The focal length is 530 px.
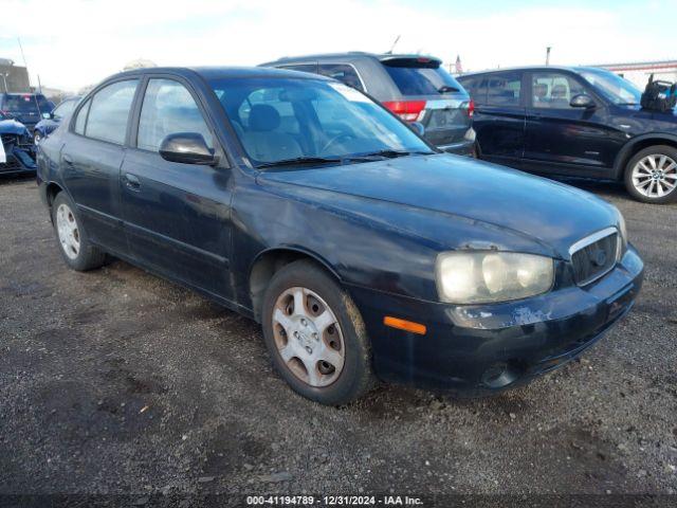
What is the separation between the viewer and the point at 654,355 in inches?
117

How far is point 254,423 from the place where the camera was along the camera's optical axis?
2.45 m

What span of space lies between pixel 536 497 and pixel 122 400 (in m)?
1.94

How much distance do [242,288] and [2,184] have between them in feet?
29.6

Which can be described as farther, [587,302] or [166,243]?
[166,243]

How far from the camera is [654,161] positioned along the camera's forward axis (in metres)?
6.82

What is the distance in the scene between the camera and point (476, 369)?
2064 mm

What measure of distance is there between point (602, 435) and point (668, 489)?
34 centimetres

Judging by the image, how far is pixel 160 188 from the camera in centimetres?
316

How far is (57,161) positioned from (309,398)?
3120mm

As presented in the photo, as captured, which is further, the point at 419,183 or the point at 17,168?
the point at 17,168

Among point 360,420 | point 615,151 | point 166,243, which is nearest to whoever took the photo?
point 360,420

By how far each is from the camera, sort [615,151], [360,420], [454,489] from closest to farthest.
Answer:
[454,489], [360,420], [615,151]

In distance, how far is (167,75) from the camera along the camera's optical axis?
11.1ft

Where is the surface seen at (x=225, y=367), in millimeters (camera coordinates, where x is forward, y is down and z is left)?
(2953, 631, 625)

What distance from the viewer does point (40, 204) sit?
7.66 m

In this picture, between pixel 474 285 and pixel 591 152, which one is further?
pixel 591 152

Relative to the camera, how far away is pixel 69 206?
14.3ft

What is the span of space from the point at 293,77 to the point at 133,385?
2151 millimetres

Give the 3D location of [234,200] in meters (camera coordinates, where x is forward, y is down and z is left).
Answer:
(2.71, -0.27, 0.53)

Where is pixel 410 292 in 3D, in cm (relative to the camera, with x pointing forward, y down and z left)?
(207, 15, -28)

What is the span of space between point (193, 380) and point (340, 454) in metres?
1.00

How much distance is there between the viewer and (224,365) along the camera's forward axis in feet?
9.77
